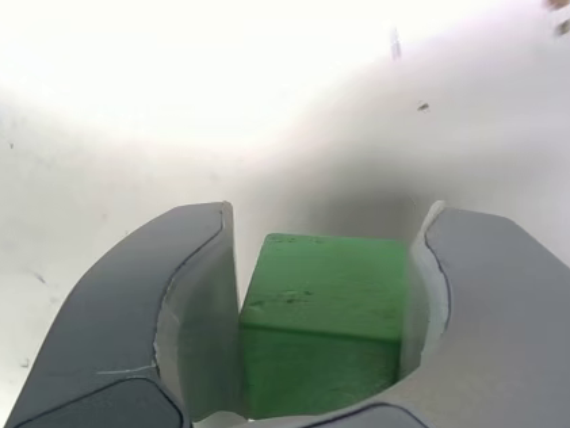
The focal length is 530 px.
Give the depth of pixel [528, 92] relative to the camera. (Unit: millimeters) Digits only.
242

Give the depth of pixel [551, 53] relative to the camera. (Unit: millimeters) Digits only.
235

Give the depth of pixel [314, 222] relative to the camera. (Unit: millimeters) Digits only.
275

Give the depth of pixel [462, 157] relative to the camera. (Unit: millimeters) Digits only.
257

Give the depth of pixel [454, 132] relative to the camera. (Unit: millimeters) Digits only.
251

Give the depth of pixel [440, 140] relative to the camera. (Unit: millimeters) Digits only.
253

